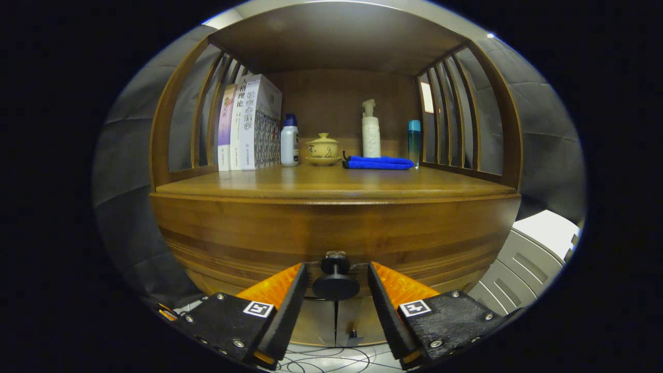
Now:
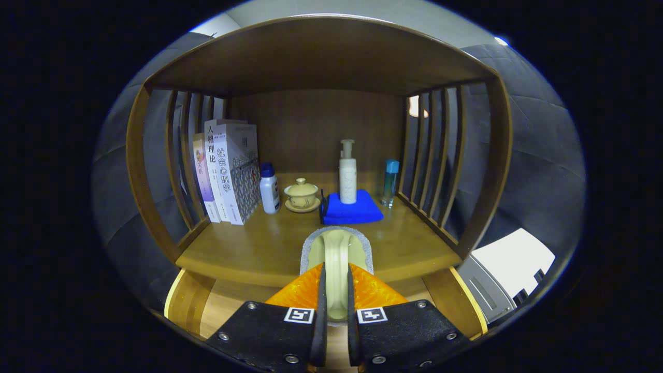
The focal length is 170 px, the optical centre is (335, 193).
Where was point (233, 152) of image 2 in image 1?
[261, 98]
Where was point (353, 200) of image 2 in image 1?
[377, 155]
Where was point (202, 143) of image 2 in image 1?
[233, 91]
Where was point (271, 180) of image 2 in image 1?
[293, 129]
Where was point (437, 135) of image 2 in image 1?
[448, 94]
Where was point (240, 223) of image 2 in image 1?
[252, 167]
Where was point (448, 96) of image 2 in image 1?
[449, 64]
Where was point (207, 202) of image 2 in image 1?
[221, 146]
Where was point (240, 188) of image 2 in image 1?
[260, 133]
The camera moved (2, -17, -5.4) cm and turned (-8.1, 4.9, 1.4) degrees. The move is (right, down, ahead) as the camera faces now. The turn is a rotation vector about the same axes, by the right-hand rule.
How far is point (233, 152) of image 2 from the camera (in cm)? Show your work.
Same point in image 1: (261, 98)
Lens distortion: too large to triangulate
Depth ≈ 28.7 cm
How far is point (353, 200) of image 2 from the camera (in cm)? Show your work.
Same point in image 1: (377, 155)
Lens distortion: too large to triangulate
Depth ≈ 42.4 cm
